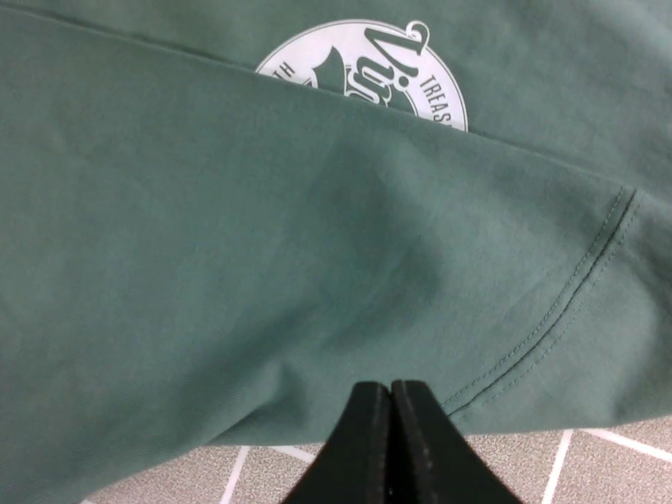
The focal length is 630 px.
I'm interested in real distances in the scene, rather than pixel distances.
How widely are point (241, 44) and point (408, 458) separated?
0.182 meters

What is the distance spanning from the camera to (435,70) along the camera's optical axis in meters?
0.220

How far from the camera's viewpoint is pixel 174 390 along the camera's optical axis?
220 millimetres

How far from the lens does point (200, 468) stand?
8.63 inches

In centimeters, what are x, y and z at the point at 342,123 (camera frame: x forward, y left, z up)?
(22.3, -0.2, 4.5)

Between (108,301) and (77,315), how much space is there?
1.2 centimetres

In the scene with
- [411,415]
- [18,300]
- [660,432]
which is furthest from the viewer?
[18,300]

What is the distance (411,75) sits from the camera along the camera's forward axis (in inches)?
8.69

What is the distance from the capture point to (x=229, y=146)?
22.8 cm

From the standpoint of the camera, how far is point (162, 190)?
0.230 m

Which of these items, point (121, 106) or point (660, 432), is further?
point (121, 106)

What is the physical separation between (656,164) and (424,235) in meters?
0.080

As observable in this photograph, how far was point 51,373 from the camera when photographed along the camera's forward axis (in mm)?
226

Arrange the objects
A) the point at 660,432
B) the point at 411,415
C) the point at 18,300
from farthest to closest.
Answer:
the point at 18,300
the point at 660,432
the point at 411,415

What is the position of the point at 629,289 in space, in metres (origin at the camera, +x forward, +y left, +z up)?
(0.202, -0.095, -0.012)

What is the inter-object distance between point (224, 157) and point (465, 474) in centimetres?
16.9

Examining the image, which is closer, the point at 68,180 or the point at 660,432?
the point at 660,432

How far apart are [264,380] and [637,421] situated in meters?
0.124

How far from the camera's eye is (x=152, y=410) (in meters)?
0.220

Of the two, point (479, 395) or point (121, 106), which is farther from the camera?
point (121, 106)

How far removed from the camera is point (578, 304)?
0.203 meters

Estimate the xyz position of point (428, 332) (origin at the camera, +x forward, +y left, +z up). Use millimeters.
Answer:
(208, -30, -27)

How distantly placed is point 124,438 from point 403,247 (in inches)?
4.54
